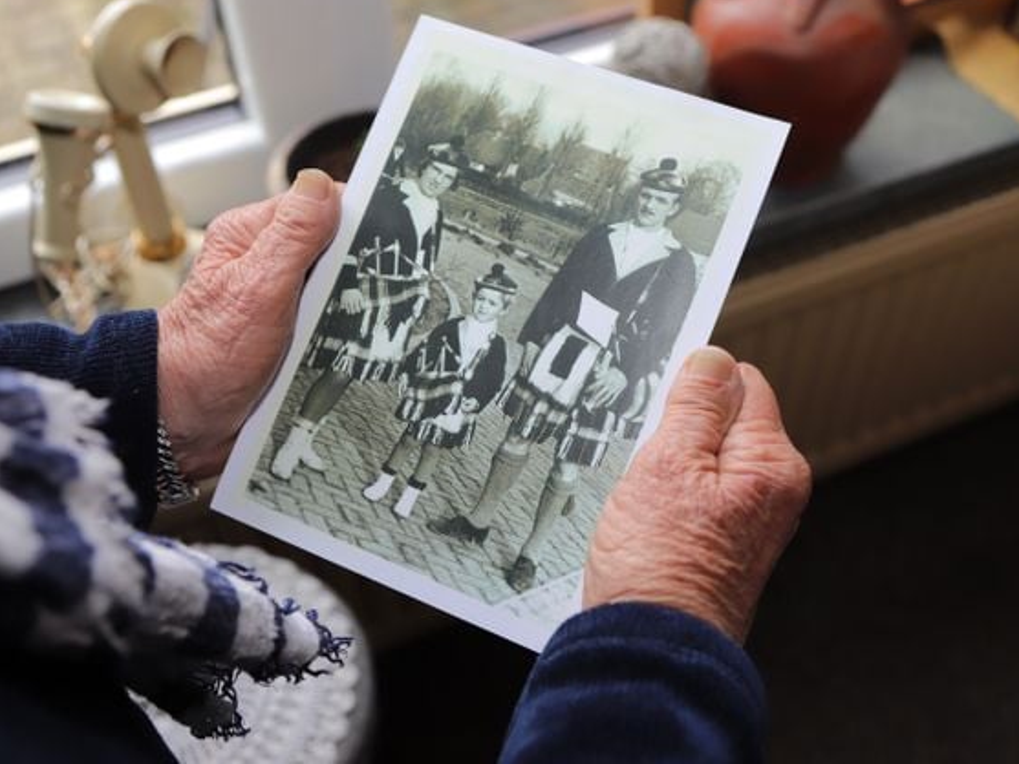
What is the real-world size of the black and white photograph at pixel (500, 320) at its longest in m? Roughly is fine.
about 0.26 m
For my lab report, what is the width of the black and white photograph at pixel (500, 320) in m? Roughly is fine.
about 0.17 m
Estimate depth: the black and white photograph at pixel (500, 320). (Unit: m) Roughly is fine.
about 0.74 m
